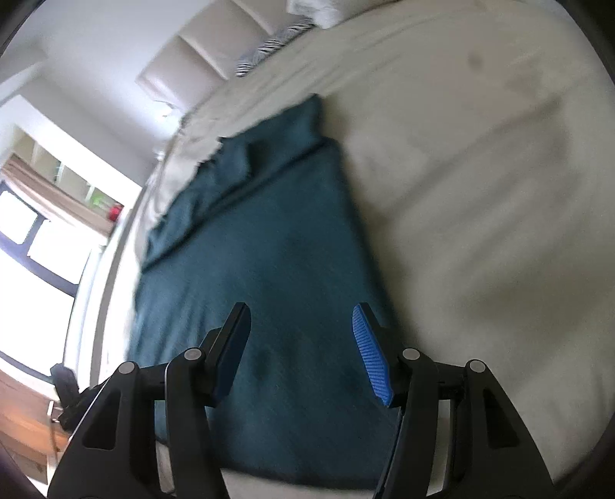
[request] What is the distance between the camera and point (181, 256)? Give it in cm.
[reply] About 39.2 cm.
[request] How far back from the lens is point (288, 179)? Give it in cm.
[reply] 30.1 cm or so.
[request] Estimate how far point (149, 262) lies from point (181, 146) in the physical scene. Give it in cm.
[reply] Close to 83.1 cm.
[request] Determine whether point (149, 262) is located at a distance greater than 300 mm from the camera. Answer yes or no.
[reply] yes
